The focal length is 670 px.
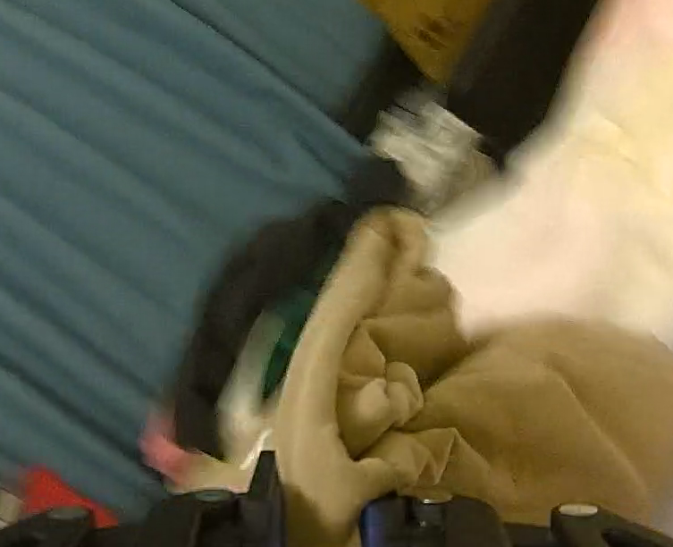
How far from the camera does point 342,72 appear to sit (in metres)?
1.460

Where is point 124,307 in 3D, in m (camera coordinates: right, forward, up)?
(-0.445, 1.350, -0.067)

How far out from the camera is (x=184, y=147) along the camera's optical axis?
135.9 centimetres

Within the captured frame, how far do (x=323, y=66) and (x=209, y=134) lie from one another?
0.998 feet

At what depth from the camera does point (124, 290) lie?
53.12 inches

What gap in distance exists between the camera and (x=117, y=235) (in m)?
1.343

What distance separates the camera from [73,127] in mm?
1306

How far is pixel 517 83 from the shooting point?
83.5 cm

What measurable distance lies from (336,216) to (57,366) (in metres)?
0.694

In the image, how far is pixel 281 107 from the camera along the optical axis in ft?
4.633

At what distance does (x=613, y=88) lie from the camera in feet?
1.475

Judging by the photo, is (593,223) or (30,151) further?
(30,151)

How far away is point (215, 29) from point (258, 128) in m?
0.242

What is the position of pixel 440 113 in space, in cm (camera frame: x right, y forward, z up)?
(20.1, 125.5, 31.2)

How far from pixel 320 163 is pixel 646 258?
113.0 cm

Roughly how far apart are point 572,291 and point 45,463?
1268 millimetres

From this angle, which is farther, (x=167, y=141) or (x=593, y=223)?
(x=167, y=141)

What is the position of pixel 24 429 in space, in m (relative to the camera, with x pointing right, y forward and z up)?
(-0.682, 1.311, -0.334)

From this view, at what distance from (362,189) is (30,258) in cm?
71.3

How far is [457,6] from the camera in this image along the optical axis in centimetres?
129.7
